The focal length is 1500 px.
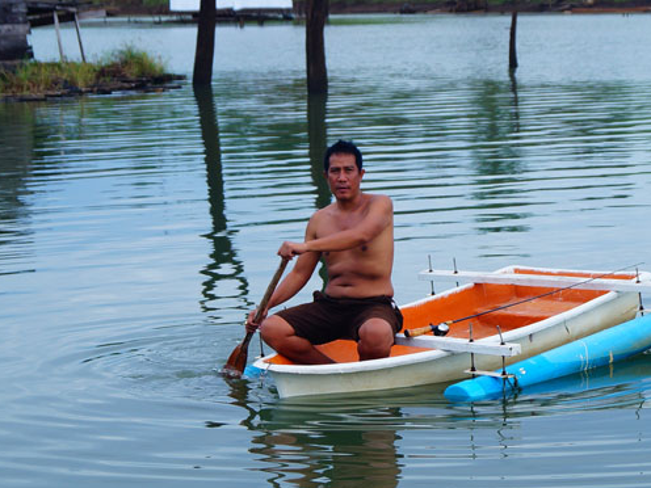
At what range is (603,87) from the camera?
34.8m

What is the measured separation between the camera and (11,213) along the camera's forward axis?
18144mm

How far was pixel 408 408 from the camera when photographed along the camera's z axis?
920 centimetres

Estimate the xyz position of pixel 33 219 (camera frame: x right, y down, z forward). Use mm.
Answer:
(-3362, -277, 17481)

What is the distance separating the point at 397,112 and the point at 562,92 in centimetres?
562

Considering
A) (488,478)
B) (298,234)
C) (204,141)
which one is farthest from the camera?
(204,141)

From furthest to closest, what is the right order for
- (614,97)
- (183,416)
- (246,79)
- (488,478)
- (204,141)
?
1. (246,79)
2. (614,97)
3. (204,141)
4. (183,416)
5. (488,478)

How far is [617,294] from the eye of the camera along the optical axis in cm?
1046

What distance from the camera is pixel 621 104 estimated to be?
98.2 ft

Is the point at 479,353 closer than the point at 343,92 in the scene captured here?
Yes

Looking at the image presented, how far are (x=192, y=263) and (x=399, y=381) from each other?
5309 millimetres

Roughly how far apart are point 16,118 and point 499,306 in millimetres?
22102

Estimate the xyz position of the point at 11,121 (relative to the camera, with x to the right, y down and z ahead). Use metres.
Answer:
(-6.40, -2.50, 30.99)

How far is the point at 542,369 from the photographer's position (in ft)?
31.0

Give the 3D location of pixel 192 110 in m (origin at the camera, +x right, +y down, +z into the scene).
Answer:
(-2.79, -2.79, 31.73)

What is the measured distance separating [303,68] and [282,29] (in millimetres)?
32711

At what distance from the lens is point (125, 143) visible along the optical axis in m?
25.5

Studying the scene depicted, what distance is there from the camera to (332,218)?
9869mm

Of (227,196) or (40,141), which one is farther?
(40,141)

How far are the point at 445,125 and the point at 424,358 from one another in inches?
713

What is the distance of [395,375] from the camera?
9.36 metres

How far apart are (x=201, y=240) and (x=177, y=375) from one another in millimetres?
5525

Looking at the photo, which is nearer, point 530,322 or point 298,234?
point 530,322
